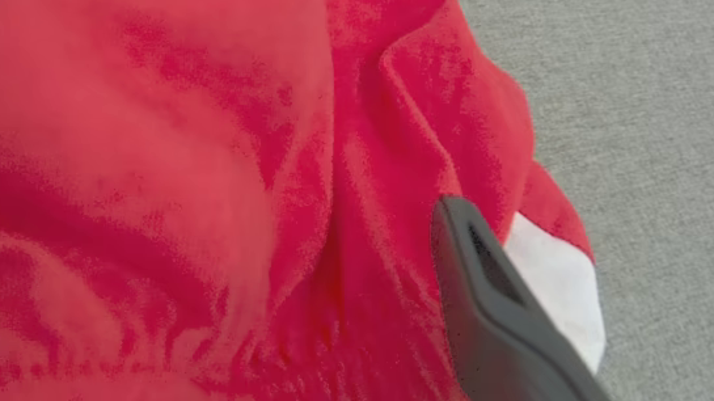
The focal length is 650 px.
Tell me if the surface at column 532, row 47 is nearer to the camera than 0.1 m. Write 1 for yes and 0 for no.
0
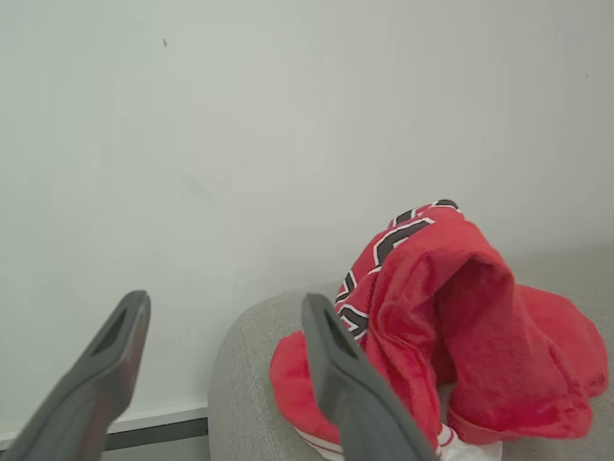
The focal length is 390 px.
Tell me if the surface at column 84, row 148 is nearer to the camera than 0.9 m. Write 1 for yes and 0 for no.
1
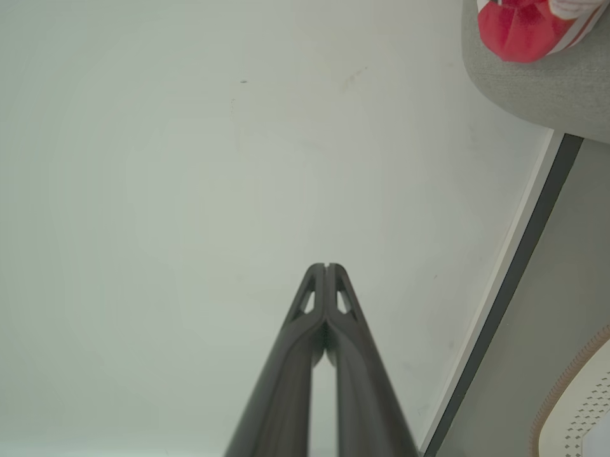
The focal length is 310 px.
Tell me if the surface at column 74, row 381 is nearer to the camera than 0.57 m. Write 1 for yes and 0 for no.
0
